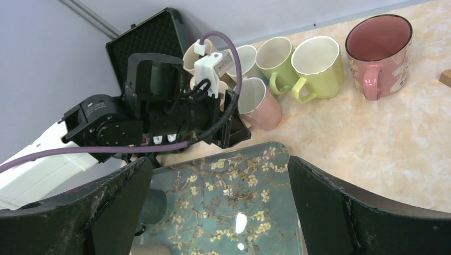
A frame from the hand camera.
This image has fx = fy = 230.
Straight-line range from the fingertips to the tray at pixel (228, 206): 0.38 meters.
For the fingers to line up with the pink mug at pixel (261, 104), the hand should shift 0.07 meters right.
Ignoring sideways offset, the pink mug at pixel (261, 104) is ahead of the fingertips along the approach axis by 0.23 meters.
